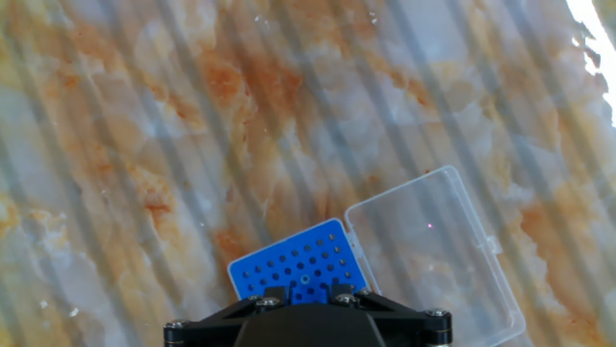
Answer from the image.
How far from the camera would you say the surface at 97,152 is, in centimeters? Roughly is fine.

33 cm.

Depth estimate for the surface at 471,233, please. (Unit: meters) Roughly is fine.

0.32 m.

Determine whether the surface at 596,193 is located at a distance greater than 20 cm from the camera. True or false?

True.

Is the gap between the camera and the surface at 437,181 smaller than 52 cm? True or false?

True.

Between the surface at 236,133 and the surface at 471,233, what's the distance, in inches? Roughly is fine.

7 in.

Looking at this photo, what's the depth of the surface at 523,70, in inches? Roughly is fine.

13 in.

